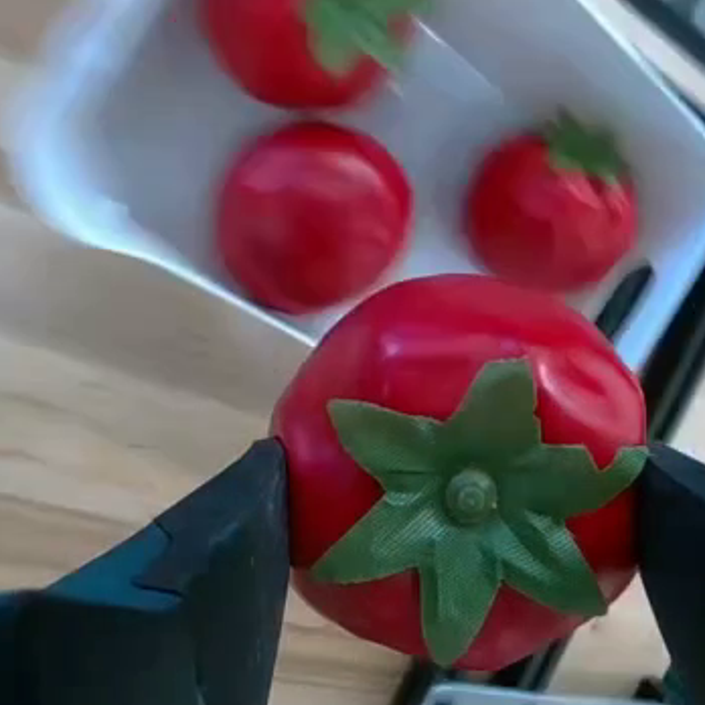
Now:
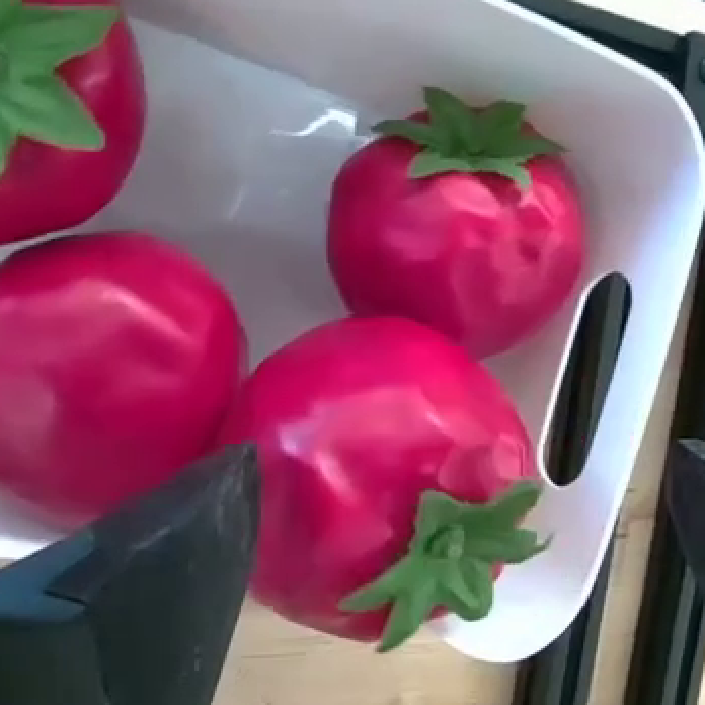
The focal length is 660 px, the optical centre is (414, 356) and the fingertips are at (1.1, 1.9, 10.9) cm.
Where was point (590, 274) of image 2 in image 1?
[631, 260]
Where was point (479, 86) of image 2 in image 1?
[591, 110]
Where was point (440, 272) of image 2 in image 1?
[549, 230]
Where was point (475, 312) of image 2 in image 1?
[561, 260]
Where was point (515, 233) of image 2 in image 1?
[601, 221]
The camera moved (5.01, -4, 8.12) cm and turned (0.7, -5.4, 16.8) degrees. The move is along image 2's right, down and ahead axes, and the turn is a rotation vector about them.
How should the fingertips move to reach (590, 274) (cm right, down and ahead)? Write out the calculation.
Match in image 1: (631, 260)
Lens distortion: small
Without the rotation = (631, 260) rotated by (-0.7, 5.4, -16.8) degrees = (663, 195)
Disparity in y = 195 - 274 = -79 px
Pixels from centre = 195 - 356 = -161 px
Depth = (focal length × move down - pixels from centre × move ahead) / disparity = (660 × (-4) - (-161) × 8.12) / (-79) = (-2640 - (-1307.32)) / (-79) = -1332.68 / (-79) = 16.9 cm
Right of the camera = (x - centre x) × depth / focal length = (590 - 414) × 16.9 / 660 = 4.5 cm
Down from the camera = (y - centre y) × depth / focal length = (274 - 356) × 16.9 / 660 = -2.1 cm
From the fingertips = (right, down, depth) - fingertips = (4.5, -2.1, 16.9) - (1.1, 1.9, 10.9) = (3.4, -4.0, 6.0) cm
Between the fingers? no
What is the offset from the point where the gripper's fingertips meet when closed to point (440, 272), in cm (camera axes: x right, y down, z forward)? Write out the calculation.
Match in image 1: (549, 230)
Lens distortion: small
Without the rotation = (549, 230) rotated by (-0.7, 5.4, -16.8) degrees = (572, 192)
Disparity in x = 572 - 440 = 132 px
Pixels from centre = 572 - 414 = 158 px
Depth = (focal length × move right - pixels from centre × move ahead) / disparity = (660 × 5.01 - 158 × 8.12) / 132 = (3306.6 - 1282.96) / 132 = 2023.64 / 132 = 15.3 cm
Right of the camera = (x - centre x) × depth / focal length = (440 - 414) × 15.3 / 660 = 0.6 cm
Down from the camera = (y - centre y) × depth / focal length = (272 - 356) × 15.3 / 660 = -1.9 cm
From the fingertips = (right, down, depth) - fingertips = (0.6, -1.9, 15.3) - (1.1, 1.9, 10.9) = (-0.5, -3.8, 4.4) cm
Between the fingers? no
